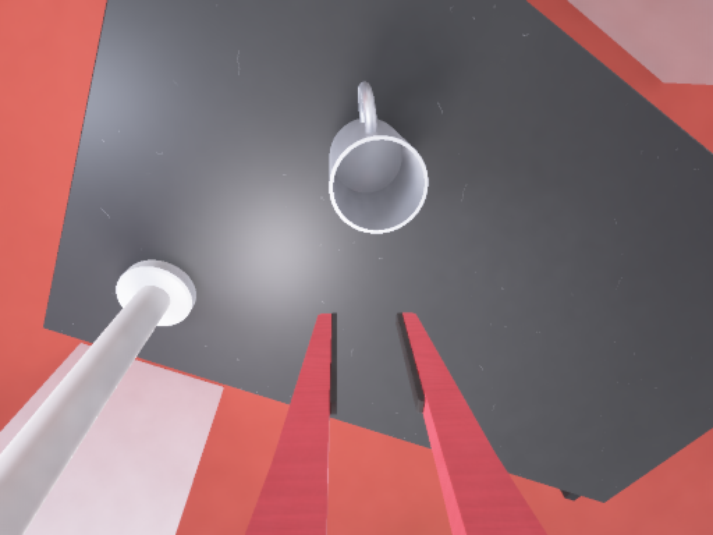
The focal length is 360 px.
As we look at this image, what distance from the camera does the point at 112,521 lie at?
3.501 feet

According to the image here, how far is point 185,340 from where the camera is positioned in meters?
0.514

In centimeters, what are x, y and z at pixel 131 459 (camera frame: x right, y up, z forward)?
(-76.0, -64.7, 122.2)

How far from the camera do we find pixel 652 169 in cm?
43.5

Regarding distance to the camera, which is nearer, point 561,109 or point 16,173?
point 561,109

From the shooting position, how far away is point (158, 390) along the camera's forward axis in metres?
1.462

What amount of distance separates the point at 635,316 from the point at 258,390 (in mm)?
589

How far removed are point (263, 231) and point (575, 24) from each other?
115.7cm

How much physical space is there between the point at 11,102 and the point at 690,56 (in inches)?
72.83

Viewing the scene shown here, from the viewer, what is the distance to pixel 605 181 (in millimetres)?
438

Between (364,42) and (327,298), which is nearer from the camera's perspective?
(364,42)

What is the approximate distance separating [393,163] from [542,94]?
0.172 meters

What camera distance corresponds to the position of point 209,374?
0.547m

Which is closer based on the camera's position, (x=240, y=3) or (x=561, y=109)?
(x=240, y=3)

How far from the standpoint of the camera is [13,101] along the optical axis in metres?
1.042

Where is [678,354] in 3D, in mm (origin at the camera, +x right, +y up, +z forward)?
(527, -142, 591)

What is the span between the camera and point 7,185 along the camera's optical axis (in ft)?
3.787
